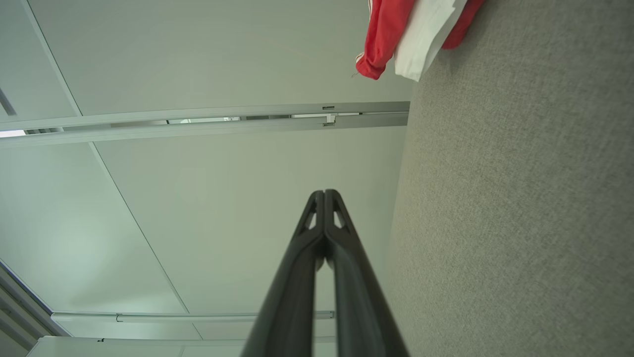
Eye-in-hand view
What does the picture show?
A dark gripper points over a grey textured surface with red and white fabric on it, beside pale panels.
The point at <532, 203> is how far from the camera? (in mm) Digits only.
133
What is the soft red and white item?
Some fabric, possibly clothing
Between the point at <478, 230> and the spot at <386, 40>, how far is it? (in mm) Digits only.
161
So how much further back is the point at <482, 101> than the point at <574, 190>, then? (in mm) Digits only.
55
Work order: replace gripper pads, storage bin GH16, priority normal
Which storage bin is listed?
GH16
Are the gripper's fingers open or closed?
The gripper's fingers are closed, with their tips together.
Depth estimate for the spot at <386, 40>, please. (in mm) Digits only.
191
